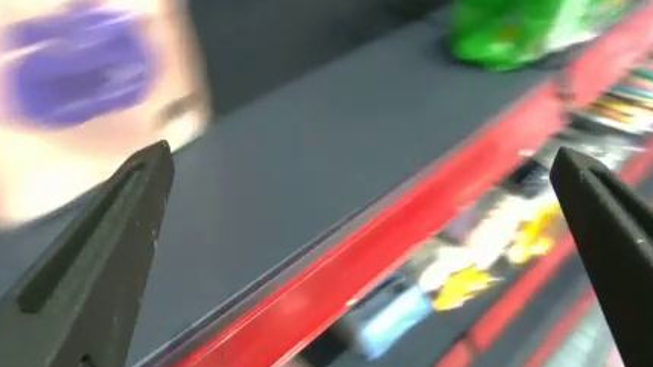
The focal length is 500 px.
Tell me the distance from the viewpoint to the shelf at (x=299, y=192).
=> 0.321 m
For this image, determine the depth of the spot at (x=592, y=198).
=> 0.111 m
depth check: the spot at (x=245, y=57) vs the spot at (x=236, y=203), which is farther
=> the spot at (x=245, y=57)
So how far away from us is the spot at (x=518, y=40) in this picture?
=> 0.405 m
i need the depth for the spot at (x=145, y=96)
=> 0.307 m
